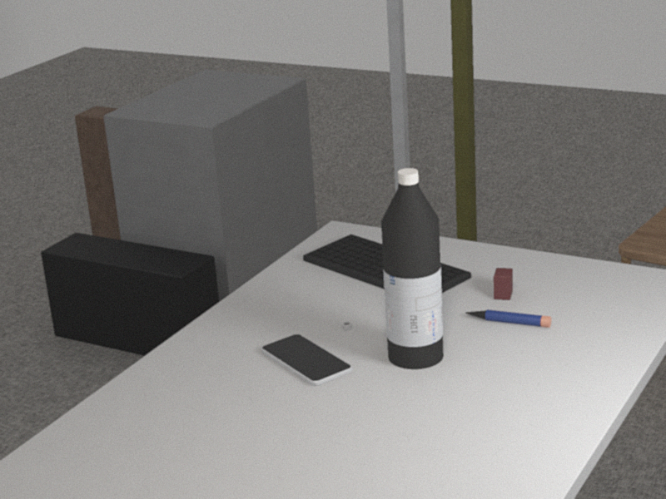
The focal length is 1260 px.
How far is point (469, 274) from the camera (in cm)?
224.9
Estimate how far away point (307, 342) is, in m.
2.05
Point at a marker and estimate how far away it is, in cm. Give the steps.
Pixel: (513, 318)
Endpoints: (465, 312), (550, 322)
Size in pixels = √((550 − 465)² + (322 − 312)²) = 86 px
Actual size ≈ 14.4 cm
Distance from the camera = focal length × actual size / size in pixels = 1260 × 14.4 / 86 = 211.0 cm
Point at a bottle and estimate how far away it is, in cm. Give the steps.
Pixel: (412, 277)
Endpoints: (408, 168), (415, 368)
Size in pixels = √((415 − 408)² + (368 − 168)²) = 200 px
Actual size ≈ 31.7 cm
Distance from the camera = focal length × actual size / size in pixels = 1260 × 31.7 / 200 = 199.7 cm
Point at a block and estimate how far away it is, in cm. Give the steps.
Pixel: (503, 284)
Endpoints: (503, 268), (503, 299)
Size in pixels = 299 − 268 = 31 px
Actual size ≈ 5.4 cm
Distance from the camera = focal length × actual size / size in pixels = 1260 × 5.4 / 31 = 219.5 cm
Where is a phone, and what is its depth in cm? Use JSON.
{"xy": [306, 359], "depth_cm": 199.6}
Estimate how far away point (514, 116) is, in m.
6.23
